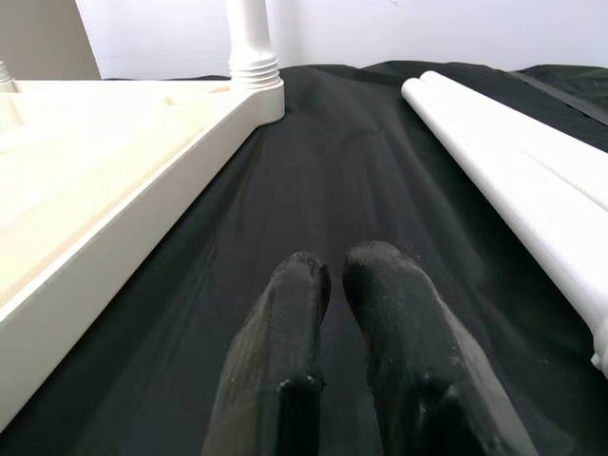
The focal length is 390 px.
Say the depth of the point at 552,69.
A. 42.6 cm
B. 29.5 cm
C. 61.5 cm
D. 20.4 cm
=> A
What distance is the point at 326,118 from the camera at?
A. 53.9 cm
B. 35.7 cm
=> B
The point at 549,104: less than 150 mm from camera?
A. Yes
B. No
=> B
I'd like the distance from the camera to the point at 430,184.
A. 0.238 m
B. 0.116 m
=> A
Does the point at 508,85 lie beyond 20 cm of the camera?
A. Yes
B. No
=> A
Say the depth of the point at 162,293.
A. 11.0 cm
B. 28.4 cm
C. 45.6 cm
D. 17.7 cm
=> D
